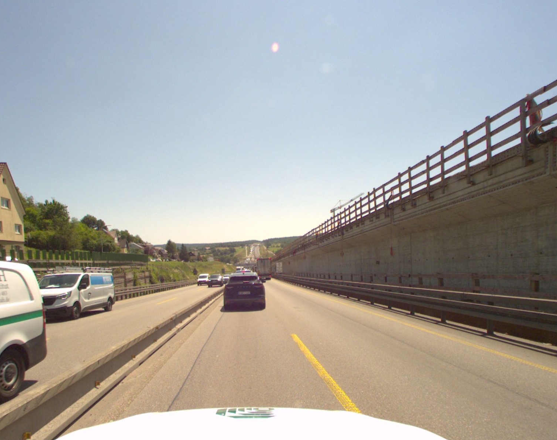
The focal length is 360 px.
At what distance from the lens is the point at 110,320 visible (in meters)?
12.5

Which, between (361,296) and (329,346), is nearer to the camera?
(329,346)

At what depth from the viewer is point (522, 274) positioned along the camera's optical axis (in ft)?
34.9

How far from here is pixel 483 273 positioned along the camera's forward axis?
14.5m

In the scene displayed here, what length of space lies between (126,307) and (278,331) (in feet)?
41.3

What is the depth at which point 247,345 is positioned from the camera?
7.35 metres

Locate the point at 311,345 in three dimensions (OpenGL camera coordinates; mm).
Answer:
(676, -2600, -7326)

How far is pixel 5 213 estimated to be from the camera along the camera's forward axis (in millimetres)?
37605

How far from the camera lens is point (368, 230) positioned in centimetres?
2427

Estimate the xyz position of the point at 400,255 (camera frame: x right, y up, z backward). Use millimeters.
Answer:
(7002, -2195, -21733)

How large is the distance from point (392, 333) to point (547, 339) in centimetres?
312

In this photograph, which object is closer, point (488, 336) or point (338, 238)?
point (488, 336)

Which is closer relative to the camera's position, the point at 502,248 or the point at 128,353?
the point at 128,353

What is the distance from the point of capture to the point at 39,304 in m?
4.84

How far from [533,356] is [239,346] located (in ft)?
17.2

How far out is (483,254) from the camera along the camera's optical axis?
47.8 ft

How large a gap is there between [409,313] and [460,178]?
527 centimetres

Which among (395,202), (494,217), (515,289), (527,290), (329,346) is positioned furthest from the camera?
(395,202)

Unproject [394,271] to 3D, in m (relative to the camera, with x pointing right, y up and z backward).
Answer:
(6.97, -3.21, -22.49)

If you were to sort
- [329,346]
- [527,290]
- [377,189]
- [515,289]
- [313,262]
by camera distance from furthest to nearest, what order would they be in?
[313,262] > [377,189] > [515,289] > [527,290] > [329,346]

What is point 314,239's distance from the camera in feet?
138

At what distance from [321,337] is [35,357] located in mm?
5877

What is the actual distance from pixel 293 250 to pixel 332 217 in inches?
1091
